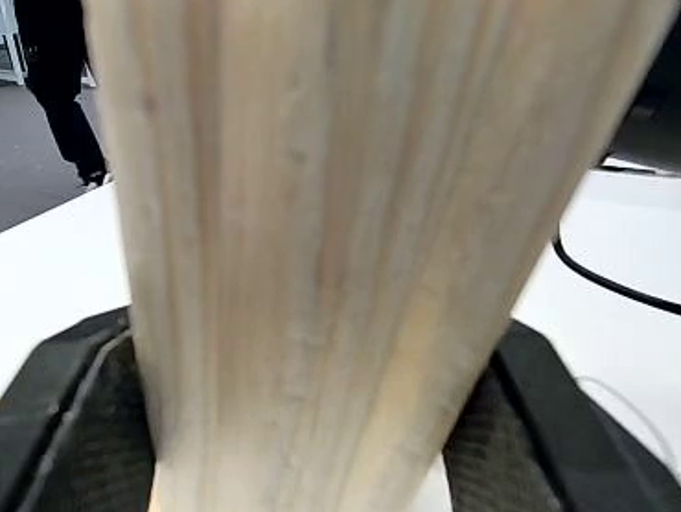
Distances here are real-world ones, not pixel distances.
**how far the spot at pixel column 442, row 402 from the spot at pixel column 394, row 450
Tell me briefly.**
Close to 1.0 cm.

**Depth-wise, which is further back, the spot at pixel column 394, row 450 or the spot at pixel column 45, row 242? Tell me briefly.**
the spot at pixel column 45, row 242

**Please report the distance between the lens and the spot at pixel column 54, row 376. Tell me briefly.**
Depth: 6.7 cm.

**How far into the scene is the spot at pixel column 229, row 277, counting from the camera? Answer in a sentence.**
The depth is 6.1 cm.

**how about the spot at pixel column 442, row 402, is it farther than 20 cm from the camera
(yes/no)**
No

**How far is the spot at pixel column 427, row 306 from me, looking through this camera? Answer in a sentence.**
The spot at pixel column 427, row 306 sits about 6.1 cm away.

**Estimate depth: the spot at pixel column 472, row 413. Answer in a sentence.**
The camera is 7.5 cm from the spot at pixel column 472, row 413.

